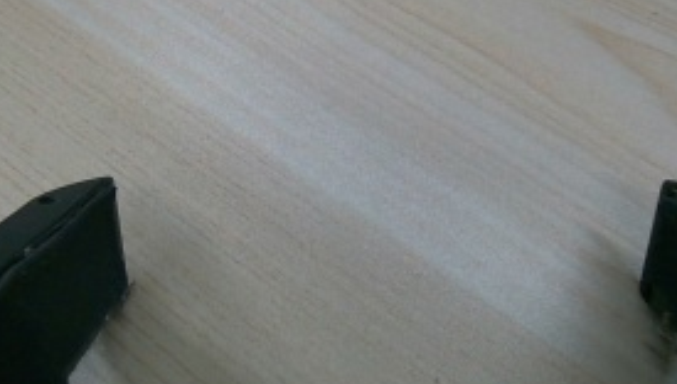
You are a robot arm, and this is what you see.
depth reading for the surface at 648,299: 0.10 m
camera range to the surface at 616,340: 0.10 m
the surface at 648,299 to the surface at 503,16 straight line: 0.07 m
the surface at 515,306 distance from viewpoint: 0.10 m
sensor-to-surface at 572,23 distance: 0.13 m
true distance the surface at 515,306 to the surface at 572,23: 0.07 m
